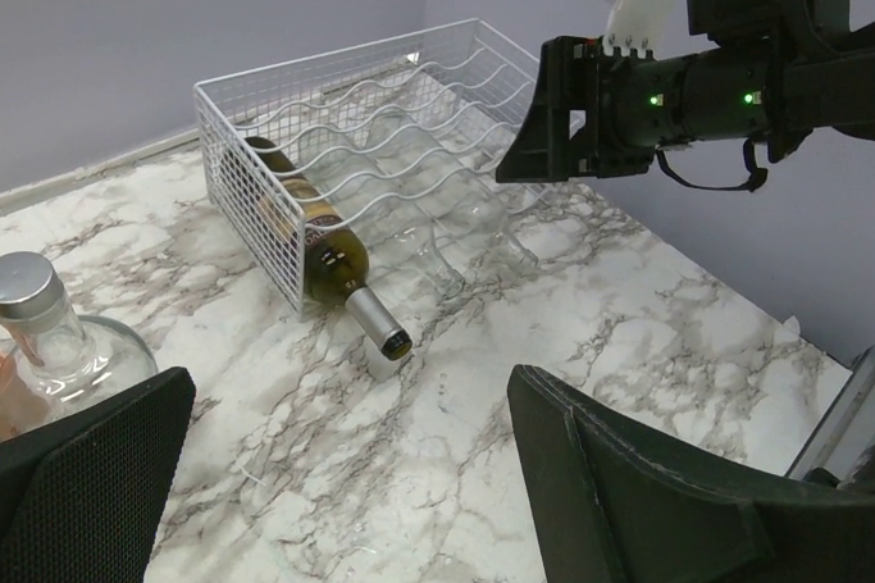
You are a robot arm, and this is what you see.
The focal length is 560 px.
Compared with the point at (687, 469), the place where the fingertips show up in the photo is higher.
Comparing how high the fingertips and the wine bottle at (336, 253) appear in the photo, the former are lower.
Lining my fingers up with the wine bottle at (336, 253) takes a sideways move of 2.8 cm to the left.
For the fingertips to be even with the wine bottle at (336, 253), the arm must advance 29.4 cm.
